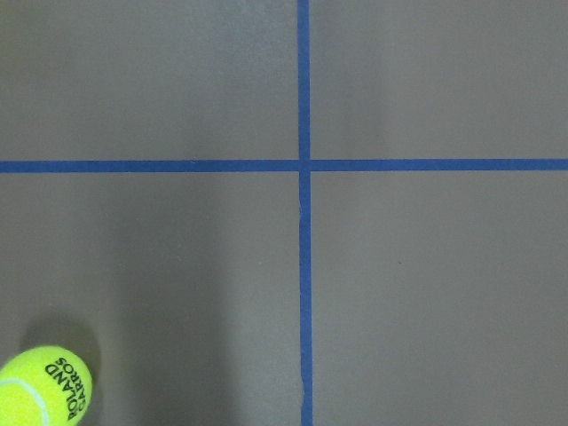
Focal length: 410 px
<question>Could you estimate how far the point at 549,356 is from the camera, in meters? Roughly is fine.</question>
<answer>Somewhere near 0.36 meters.</answer>
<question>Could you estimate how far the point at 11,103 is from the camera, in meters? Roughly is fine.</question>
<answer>Somewhere near 0.34 meters.</answer>
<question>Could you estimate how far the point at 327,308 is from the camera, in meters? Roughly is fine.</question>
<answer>Somewhere near 0.35 meters.</answer>
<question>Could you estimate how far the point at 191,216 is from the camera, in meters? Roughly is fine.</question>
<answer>Somewhere near 0.35 meters.</answer>
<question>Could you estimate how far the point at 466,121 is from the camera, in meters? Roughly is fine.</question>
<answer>Somewhere near 0.36 meters.</answer>
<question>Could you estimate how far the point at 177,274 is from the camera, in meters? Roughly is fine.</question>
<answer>Somewhere near 0.35 meters.</answer>
